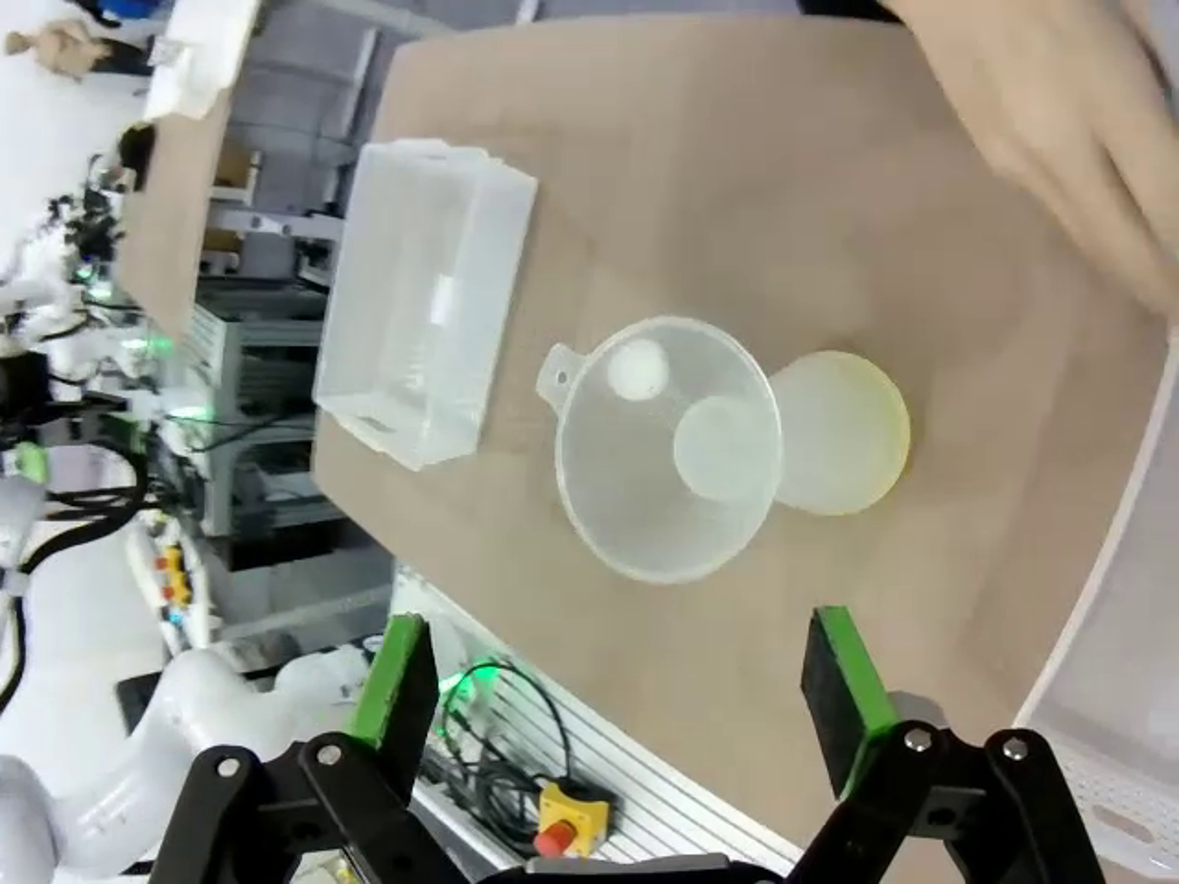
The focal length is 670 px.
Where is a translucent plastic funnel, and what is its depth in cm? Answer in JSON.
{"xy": [669, 428], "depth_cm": 30.2}
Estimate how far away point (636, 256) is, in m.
0.511
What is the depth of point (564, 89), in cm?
54.6
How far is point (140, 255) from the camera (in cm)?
164.5
